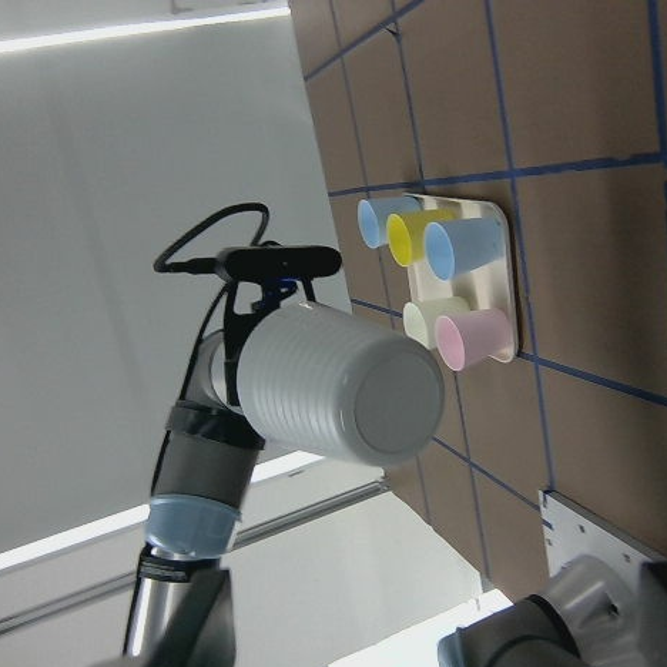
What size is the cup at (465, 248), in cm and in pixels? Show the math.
Actual size ≈ 10.1 cm
Opposite edges: (425, 252), (501, 245)
Apparent size = √((501 - 425)² + (252 - 245)²) = 76 px
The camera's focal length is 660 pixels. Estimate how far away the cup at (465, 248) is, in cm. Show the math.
Distance = focal length · actual size / apparent size = 660 · 10.1 / 76 = 87.7 cm
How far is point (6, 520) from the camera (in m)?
1.736
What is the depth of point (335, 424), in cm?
33.9
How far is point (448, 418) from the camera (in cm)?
116.4
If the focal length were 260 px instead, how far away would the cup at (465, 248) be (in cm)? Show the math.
Distance = focal length · actual size / apparent size = 260 · 10.1 / 76 = 34.6 cm
